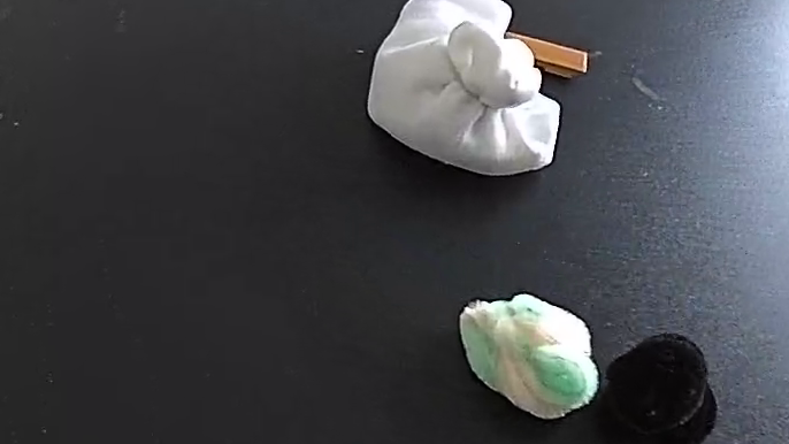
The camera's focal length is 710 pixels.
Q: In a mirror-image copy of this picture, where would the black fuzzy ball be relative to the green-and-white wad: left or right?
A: left
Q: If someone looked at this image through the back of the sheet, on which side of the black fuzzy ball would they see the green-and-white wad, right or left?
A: right
